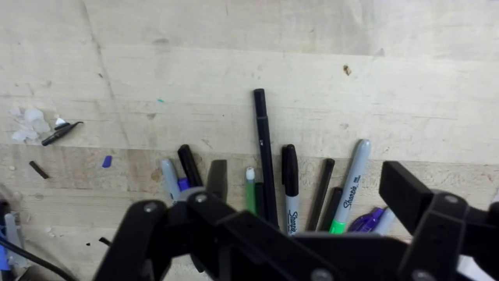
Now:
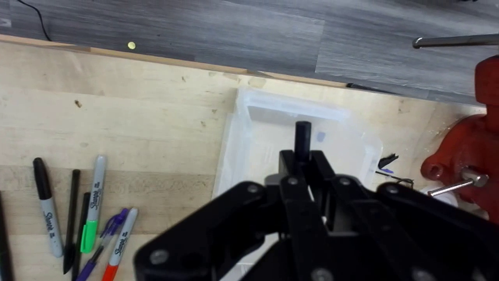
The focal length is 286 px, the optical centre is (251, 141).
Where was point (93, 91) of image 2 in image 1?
[370, 50]
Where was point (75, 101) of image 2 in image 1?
[344, 67]
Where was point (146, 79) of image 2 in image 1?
[449, 24]
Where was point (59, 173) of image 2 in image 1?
[307, 163]
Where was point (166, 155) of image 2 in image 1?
[448, 138]
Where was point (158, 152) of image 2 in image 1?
[437, 134]
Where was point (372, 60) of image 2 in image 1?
out of view
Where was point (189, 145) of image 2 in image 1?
[484, 123]
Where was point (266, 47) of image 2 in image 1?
out of view
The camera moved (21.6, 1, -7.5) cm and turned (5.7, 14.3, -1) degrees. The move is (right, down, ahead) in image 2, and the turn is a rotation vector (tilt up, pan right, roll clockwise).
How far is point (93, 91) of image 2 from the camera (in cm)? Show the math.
Match in image 1: (370, 50)
Lens distortion: small
With the camera's turn undone = (370, 50) rotated by (-5.7, -14.3, 1) degrees = (292, 87)
Shift in x = 292 - 93 = 199 px
Pixels from centre = 292 - 251 = 41 px
Depth = (focal length * move right - pixels from centre * move ahead) / shift = (286 * 21.6 - 41 * (-7.5)) / 199 = (6177.6 - (-307.5)) / 199 = 6485.1 / 199 = 32.6 cm
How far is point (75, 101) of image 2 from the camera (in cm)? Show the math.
Match in image 1: (344, 67)
Lens distortion: small
With the camera's turn undone = (344, 67) rotated by (-5.7, -14.3, 1) degrees = (269, 100)
Shift in x = 269 - 75 = 194 px
Pixels from centre = 269 - 251 = 18 px
Depth = (focal length * move right - pixels from centre * move ahead) / shift = (286 * 21.6 - 18 * (-7.5)) / 194 = (6177.6 - (-135)) / 194 = 6312.6 / 194 = 32.5 cm
